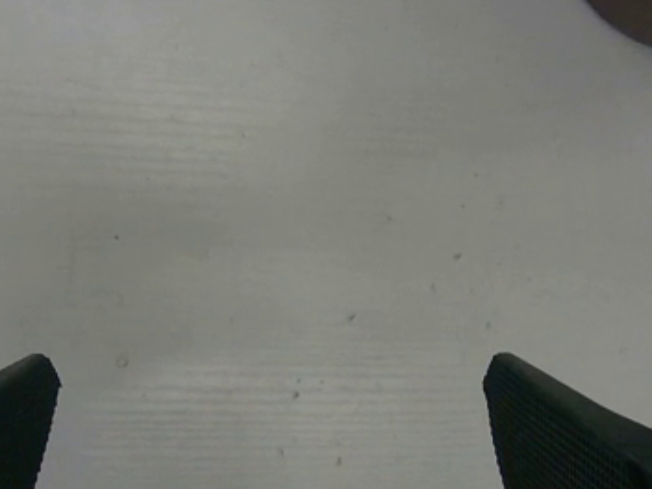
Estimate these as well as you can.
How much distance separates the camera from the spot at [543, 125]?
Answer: About 301 mm
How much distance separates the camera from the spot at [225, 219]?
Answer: About 255 mm
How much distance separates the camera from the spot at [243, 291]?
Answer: About 258 mm
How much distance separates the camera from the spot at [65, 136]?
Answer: About 236 mm
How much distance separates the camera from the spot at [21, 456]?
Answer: About 137 mm
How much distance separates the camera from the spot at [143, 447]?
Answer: About 246 mm
